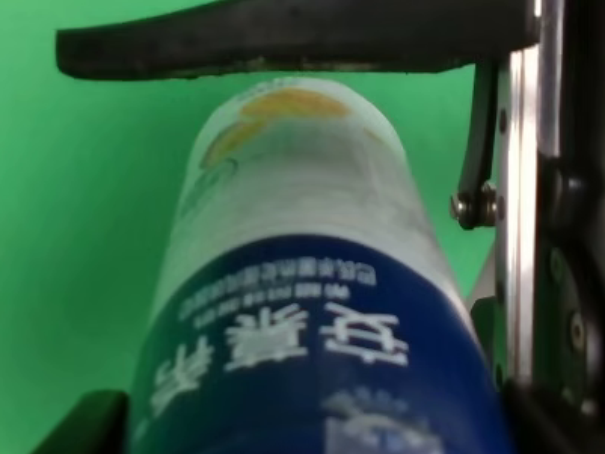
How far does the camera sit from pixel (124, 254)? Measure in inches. The estimated depth of pixel (124, 254) from the camera is 15.4 inches.
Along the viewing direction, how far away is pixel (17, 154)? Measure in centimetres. Pixel (17, 154) lies at roughly 36.8 centimetres from the camera.
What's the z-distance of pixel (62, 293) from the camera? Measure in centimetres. Looking through the camera, pixel (62, 293) is about 37.1 centimetres away.
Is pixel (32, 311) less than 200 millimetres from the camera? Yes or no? no
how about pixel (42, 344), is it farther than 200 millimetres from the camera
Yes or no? yes
